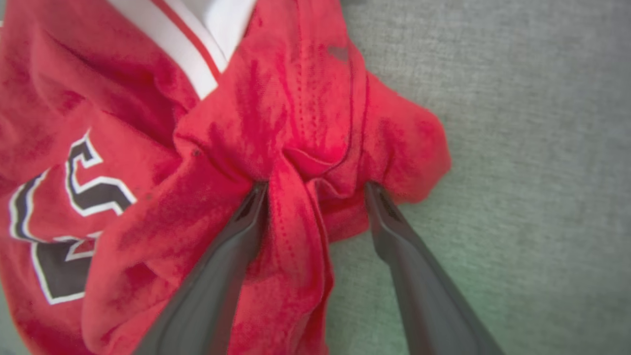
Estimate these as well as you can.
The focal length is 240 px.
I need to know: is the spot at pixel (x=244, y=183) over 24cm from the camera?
No.
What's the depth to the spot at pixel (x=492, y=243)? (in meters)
About 0.087m.
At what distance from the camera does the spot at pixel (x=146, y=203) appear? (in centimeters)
About 7.2cm.
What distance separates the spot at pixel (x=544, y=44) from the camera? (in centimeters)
About 8.7cm.
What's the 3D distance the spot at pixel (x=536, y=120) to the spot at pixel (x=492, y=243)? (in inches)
About 1.9in.
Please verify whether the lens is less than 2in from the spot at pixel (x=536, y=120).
No.
